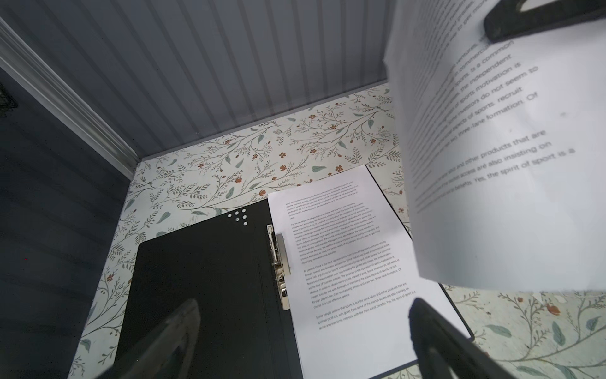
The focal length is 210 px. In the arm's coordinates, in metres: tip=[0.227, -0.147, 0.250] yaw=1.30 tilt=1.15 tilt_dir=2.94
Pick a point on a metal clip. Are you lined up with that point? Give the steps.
Metal clip: at (278, 259)
Going straight down, the gripper lands at: (332, 353)
Offset right in the picture ≈ -0.077 m
Offset up in the picture ≈ 0.121 m
Picture right, in the arm's axes = (cos(yaw), sin(yaw)) = (cos(1.30), sin(1.30)) = (0.267, 0.964)
Picture up, in the arm's axes = (-sin(yaw), cos(yaw)) = (-0.964, 0.267)
Move = offset right · picture right + offset up · picture up = -0.077 · (0.267, 0.964) + 0.121 · (-0.964, 0.267) = (-0.137, -0.042) m
New position = tip + move = (0.227, -0.147) + (-0.137, -0.042) = (0.090, -0.189) m
Length of the move = √((-0.137)² + (-0.042)²) = 0.143 m
Lined up (within 0.02 m)? 0.143 ≥ 0.02, so no
